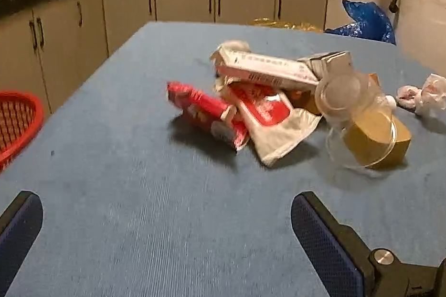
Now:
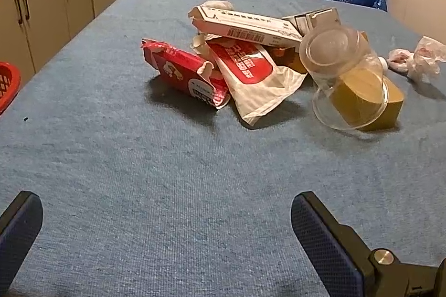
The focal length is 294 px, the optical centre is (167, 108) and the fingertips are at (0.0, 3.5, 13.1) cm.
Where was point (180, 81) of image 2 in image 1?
[203, 123]
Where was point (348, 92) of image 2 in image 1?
[359, 133]
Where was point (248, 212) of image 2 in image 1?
[267, 248]
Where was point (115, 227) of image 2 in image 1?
[144, 261]
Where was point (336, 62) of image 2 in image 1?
[349, 106]
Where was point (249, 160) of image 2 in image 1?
[267, 199]
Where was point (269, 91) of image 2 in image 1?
[286, 134]
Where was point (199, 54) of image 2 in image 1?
[221, 97]
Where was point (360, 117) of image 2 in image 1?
[370, 156]
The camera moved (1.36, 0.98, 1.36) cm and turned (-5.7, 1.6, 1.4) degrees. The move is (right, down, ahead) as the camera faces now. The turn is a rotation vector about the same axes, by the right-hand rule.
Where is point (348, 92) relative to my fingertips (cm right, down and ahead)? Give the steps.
In image 1: (359, 133)
Lens distortion: too large to triangulate
Estimated depth ≈ 22.7 cm
Right of the camera ≈ 16.2 cm
Down from the camera ≈ -1.4 cm
From the fingertips = (right, down, depth) - fingertips = (16.2, -1.4, 22.7) - (0.0, 3.5, 13.1) = (16.2, -4.9, 9.6) cm
If I closed now, would that point be between the fingertips? no
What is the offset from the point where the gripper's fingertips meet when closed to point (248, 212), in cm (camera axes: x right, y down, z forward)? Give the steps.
In image 1: (267, 248)
Lens distortion: too large to triangulate
Estimated depth ≈ 16.1 cm
Right of the camera ≈ 4.8 cm
Down from the camera ≈ 6.2 cm
From the fingertips = (right, down, depth) - fingertips = (4.8, 6.2, 16.1) - (0.0, 3.5, 13.1) = (4.8, 2.7, 3.0) cm
If I closed now, would that point be between the fingertips? no
